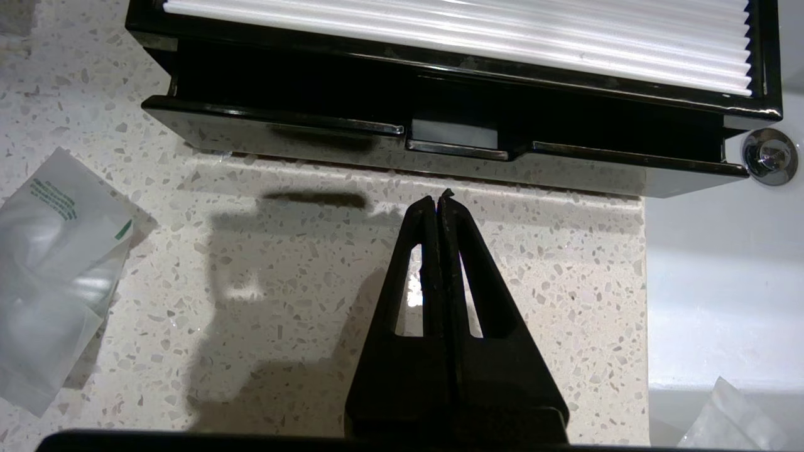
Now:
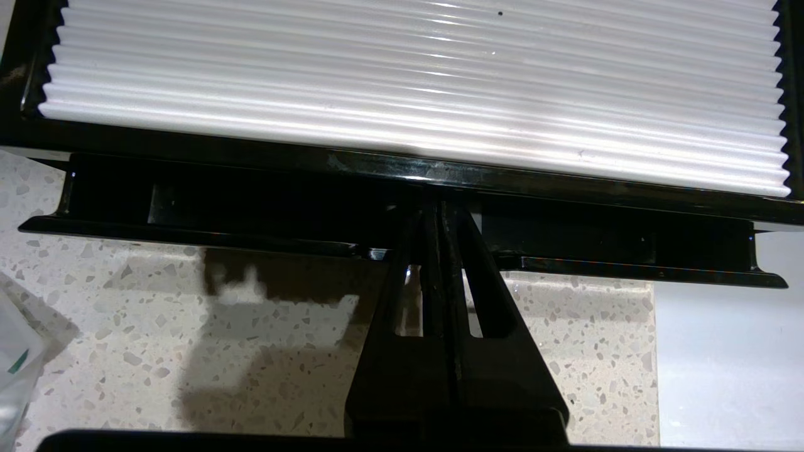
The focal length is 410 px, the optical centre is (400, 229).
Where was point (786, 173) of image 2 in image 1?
[749, 79]
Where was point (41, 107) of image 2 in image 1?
[165, 5]
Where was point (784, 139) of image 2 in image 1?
[748, 52]
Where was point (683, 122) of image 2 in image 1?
[664, 35]
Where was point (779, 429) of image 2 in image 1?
[761, 369]
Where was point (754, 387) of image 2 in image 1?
[740, 332]
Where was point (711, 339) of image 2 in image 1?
[702, 288]
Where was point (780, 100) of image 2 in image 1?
[746, 22]
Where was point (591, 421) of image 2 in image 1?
[588, 315]
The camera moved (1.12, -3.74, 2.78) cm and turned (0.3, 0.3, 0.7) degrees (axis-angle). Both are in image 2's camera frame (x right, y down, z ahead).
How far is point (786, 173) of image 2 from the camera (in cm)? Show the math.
Same point in image 1: (749, 79)
Lens distortion: small
Without the rotation = (749, 79) rotated by (-0.3, -0.3, -0.7) degrees = (743, 78)
Shift in y = 78 - 173 = -95 px
Pixels from centre = 78 - 229 = -151 px
Depth = (focal length × move down - pixels from centre × move ahead) / shift = (410 × (-3.74) - (-151) × 2.78) / (-95) = (-1533.4 - (-419.78)) / (-95) = -1113.62 / (-95) = 11.7 cm
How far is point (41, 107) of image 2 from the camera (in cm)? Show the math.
Same point in image 1: (165, 5)
Lens distortion: small
Without the rotation = (165, 5) rotated by (-0.3, -0.3, -0.7) degrees = (160, 10)
Shift in x = 160 - 41 = 119 px
Pixels from centre = 160 - 400 = -240 px
Depth = (focal length × move right - pixels from centre × move ahead) / shift = (410 × 1.12 - (-240) × 2.78) / 119 = (459.2 - (-667.2)) / 119 = 1126.4 / 119 = 9.5 cm
